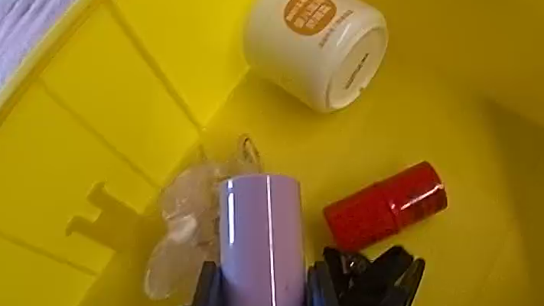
1. Say the depth of the thing near column 379, row 284. A rough figure will do. Write numbers in words.
Eighteen centimetres.
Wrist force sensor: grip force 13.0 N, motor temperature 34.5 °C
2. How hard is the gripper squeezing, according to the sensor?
The sensor gives a grip force of 13.0 N.
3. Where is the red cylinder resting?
The red cylinder is lying on the bottom of the yellow container.
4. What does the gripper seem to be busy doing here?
It seems to be picking up or putting down an item in a yellow container.
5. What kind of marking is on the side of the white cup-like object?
A round orange-brown logo with pale lettering
6. Figure out the length of the red bottle near column 386, row 216. A rough figure will do. Write numbers in words.
Five centimetres.
